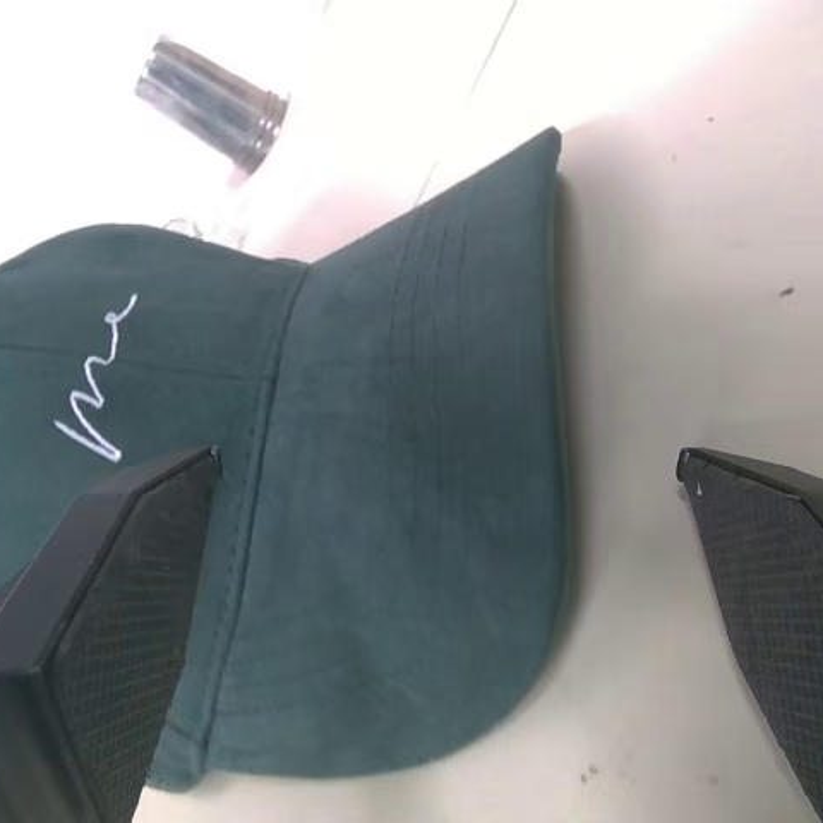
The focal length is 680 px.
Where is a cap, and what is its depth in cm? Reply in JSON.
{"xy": [372, 386], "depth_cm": 14.5}
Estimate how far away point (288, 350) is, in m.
0.171
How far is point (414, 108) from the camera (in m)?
0.291
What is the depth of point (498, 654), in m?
0.115
